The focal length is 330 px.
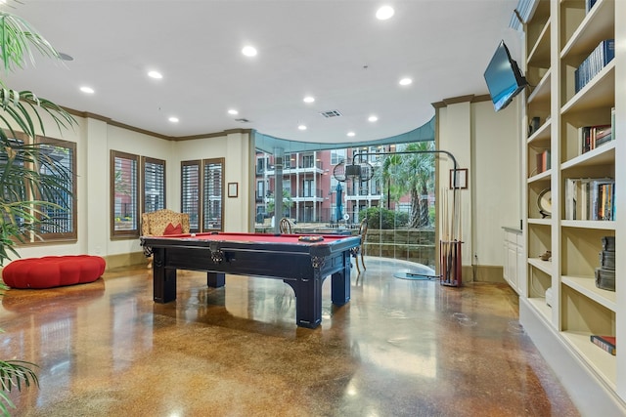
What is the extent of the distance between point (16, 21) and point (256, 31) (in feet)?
8.41

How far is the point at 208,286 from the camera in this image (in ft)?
17.1

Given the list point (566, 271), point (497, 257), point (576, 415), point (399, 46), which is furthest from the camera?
point (497, 257)

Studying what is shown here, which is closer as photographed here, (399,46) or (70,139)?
(399,46)

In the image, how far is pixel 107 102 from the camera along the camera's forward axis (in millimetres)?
5754

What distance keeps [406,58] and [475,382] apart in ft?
11.7

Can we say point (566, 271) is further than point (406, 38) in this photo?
No

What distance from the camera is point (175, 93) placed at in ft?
17.5

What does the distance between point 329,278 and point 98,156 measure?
5087 mm

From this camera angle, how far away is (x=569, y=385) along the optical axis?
2205 millimetres

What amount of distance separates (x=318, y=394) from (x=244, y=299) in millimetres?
2541

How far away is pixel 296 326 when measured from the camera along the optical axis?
3.46 metres

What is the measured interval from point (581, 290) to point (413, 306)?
7.20ft

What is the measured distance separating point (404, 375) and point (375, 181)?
20.5 feet

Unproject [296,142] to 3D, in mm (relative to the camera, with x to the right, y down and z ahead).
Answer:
(-438, -1803, 9047)

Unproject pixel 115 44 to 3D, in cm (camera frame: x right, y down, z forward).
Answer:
(-225, -188, 381)

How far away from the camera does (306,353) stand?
2811mm

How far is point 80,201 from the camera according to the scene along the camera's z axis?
20.9 ft

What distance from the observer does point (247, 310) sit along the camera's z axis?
404 centimetres

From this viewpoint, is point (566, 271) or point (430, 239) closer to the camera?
point (566, 271)

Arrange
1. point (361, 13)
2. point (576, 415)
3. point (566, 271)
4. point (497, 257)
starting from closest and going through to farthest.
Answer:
point (576, 415) < point (566, 271) < point (361, 13) < point (497, 257)

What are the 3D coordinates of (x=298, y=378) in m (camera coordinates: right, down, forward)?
(-0.10, 1.21, 2.38)

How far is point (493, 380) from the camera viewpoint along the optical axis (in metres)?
2.35
